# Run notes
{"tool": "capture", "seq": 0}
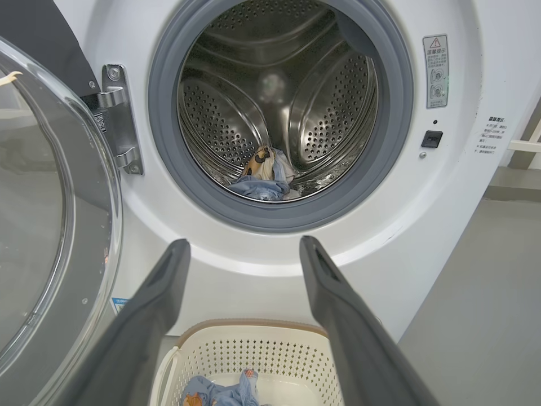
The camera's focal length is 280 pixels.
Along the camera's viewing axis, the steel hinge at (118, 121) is 12 inches out.
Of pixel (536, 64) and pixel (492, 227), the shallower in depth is pixel (536, 64).
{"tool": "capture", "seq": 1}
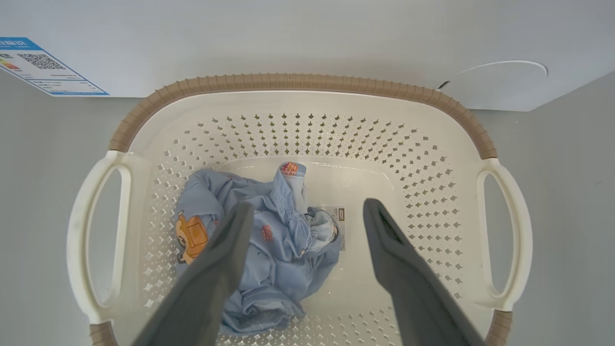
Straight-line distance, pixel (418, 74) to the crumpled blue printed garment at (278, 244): 8 inches.
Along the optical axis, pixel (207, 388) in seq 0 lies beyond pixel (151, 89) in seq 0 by 6 inches.
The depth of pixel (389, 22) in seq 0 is 11 inches.
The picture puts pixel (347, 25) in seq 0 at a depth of 12 inches.
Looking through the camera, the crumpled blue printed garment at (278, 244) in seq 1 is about 10 inches away.
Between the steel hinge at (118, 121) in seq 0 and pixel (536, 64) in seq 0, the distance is 18 inches.
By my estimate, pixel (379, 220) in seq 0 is 16 inches from the camera.
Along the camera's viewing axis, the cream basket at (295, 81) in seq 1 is 8 inches out.
